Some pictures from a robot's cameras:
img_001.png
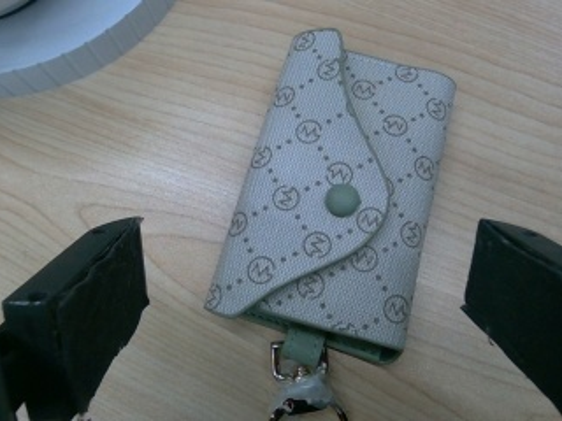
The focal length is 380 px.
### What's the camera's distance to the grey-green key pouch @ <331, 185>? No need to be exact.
122 millimeters.

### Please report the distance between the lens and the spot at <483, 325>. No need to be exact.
86 millimeters.

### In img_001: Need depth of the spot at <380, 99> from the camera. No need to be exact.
137 millimeters.

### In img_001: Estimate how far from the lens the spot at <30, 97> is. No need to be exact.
162 millimeters.

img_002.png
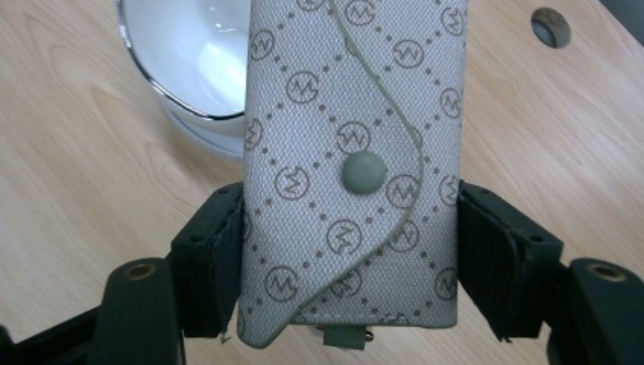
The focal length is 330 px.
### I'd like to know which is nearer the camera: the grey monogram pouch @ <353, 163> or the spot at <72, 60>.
The grey monogram pouch @ <353, 163>.

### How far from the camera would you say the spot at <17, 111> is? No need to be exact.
223 millimeters.

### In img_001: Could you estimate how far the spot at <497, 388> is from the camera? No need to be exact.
128 millimeters.

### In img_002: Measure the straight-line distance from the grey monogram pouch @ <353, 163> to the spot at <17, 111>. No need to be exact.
261 millimeters.

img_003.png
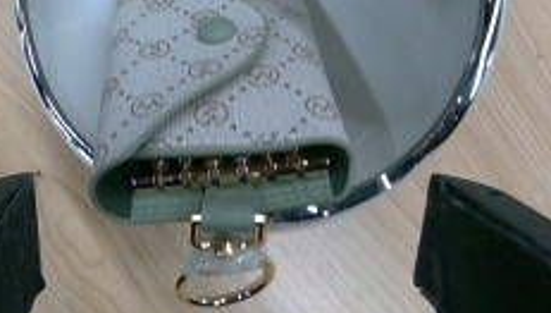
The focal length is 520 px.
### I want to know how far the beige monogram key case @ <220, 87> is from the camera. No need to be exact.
133 millimeters.

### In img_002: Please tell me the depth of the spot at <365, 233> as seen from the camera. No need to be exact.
80 millimeters.

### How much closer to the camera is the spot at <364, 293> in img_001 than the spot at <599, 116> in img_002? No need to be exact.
217 millimeters.

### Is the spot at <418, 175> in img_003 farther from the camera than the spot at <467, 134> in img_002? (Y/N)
N.

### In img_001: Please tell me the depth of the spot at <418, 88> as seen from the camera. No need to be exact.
139 millimeters.

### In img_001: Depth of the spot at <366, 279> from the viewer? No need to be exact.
118 millimeters.

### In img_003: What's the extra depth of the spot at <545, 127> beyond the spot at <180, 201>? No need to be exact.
127 millimeters.

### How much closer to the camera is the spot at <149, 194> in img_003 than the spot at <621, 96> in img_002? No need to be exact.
218 millimeters.

